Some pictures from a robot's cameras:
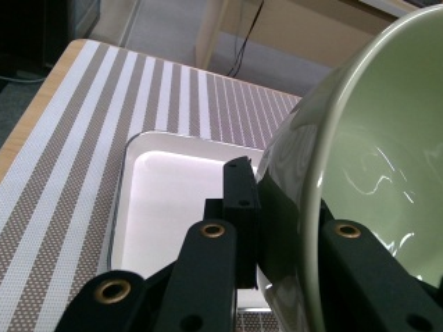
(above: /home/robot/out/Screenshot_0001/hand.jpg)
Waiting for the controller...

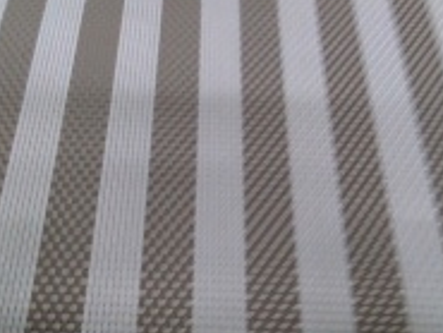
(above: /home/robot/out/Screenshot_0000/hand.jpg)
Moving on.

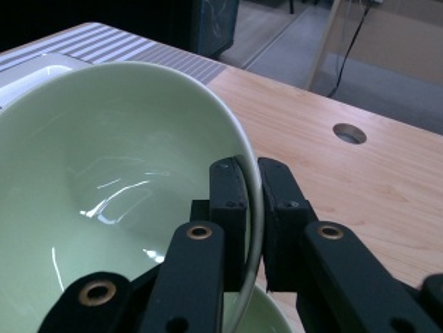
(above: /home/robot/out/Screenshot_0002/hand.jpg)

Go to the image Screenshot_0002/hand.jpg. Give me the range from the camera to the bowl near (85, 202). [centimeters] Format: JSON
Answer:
{"value_cm": 16.8}
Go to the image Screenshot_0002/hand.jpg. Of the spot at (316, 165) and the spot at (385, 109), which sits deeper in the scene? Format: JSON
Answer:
{"value": "spot at (385, 109)"}
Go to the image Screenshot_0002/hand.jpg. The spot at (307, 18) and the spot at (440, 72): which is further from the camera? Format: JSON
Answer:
{"value": "spot at (307, 18)"}
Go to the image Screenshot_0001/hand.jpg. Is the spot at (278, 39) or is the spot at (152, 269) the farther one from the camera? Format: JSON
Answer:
{"value": "spot at (278, 39)"}
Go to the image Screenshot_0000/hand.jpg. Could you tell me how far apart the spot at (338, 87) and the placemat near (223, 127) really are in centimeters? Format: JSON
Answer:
{"value_cm": 3.4}
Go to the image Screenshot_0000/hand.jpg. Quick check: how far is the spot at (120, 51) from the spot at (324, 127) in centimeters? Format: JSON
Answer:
{"value_cm": 5.9}
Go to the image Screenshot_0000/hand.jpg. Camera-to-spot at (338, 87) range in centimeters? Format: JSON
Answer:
{"value_cm": 14.3}
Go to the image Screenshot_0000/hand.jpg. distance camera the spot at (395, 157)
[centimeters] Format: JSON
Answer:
{"value_cm": 13.2}
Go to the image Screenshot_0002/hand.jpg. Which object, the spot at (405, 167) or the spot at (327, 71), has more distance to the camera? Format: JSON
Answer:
{"value": "spot at (327, 71)"}
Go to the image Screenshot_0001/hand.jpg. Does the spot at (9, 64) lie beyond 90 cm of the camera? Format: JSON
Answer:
{"value": true}
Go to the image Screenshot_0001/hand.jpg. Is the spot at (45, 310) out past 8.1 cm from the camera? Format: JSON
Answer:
{"value": true}
